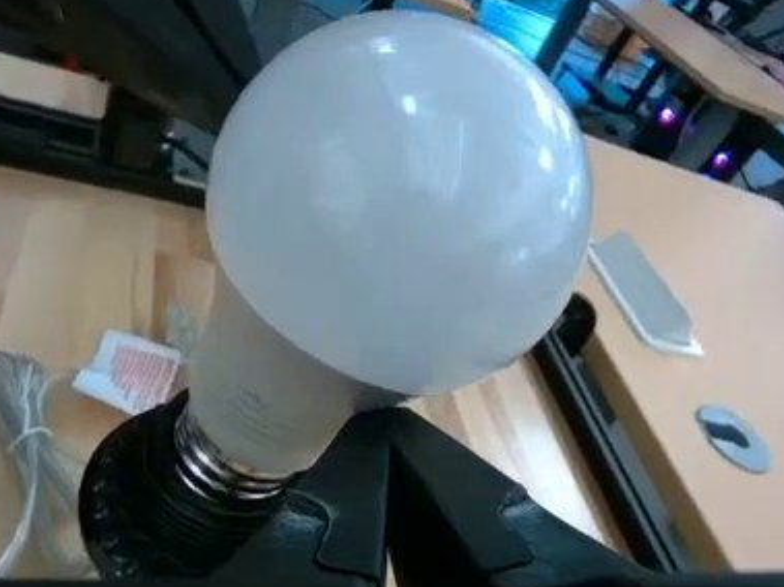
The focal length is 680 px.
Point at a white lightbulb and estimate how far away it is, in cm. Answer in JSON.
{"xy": [402, 193], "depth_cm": 8.5}
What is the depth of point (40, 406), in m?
0.36
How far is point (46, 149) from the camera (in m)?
0.53
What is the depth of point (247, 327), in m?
0.10
